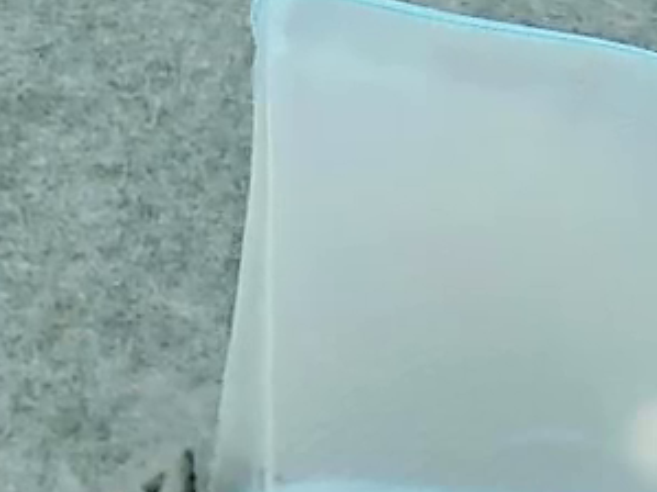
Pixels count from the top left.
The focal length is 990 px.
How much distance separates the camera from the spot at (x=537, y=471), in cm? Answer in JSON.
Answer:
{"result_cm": 17.9}
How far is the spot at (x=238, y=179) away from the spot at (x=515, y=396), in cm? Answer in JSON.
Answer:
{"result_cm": 9.5}
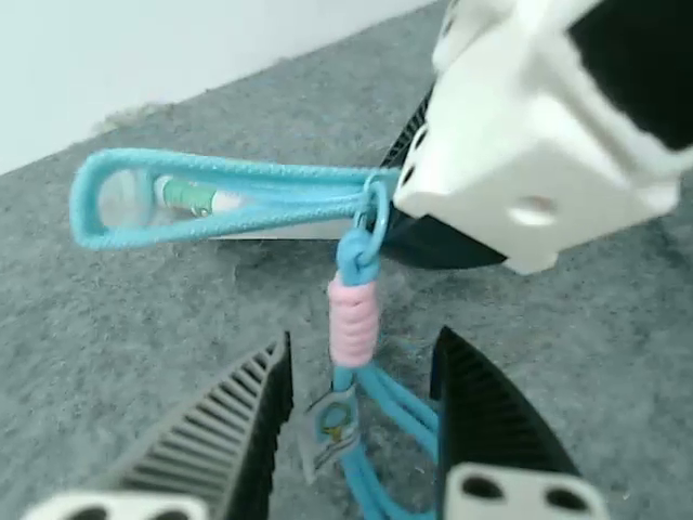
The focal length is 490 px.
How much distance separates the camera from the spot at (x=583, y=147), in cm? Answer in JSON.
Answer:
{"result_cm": 7.5}
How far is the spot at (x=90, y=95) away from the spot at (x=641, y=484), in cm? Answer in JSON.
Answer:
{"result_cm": 41.7}
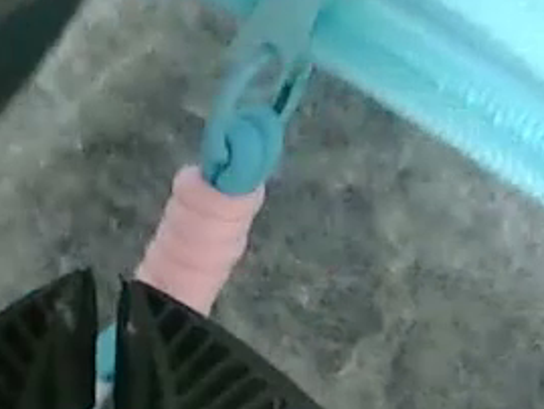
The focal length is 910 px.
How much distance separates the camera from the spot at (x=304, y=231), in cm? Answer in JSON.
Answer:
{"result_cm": 18.1}
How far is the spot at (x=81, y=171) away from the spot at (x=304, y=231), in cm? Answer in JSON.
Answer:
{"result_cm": 4.7}
